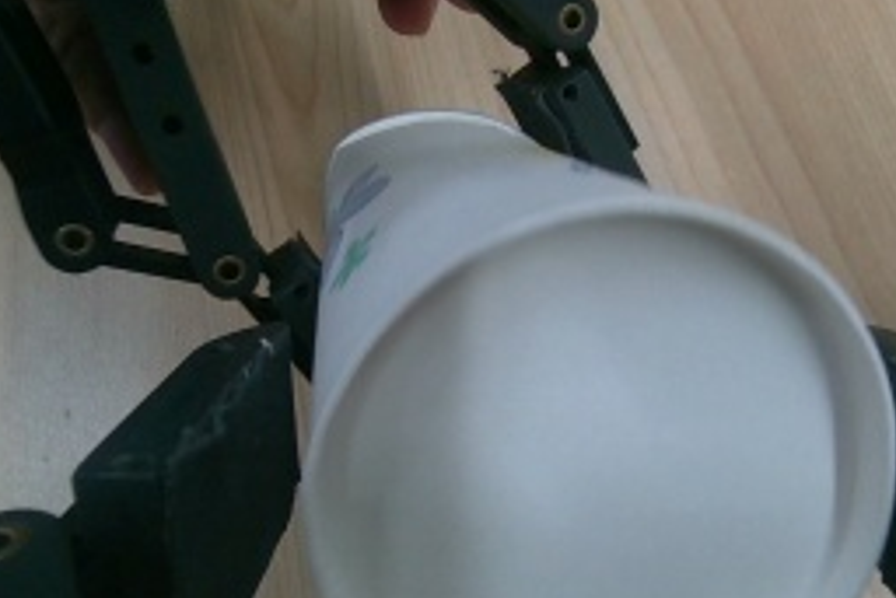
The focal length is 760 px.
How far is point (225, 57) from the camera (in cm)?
22.3
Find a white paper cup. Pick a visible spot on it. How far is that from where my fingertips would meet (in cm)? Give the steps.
Where the fingertips would meet: pixel (552, 368), depth ≈ 11.2 cm
White paper cup: pixel (600, 473), depth ≈ 7.8 cm
Forward = object depth − fingertip depth = 7.8 − 11.2 = -3.4 cm
Right of the fingertips ≈ 0.2 cm
Down from the fingertips ≈ 0.9 cm
Straight-line distance = √(forward² + right² + down²) = √((-3.4)² + 0.2² + 0.9²) = 3.5 cm
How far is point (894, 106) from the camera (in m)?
0.22
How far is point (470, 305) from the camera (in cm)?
7.3
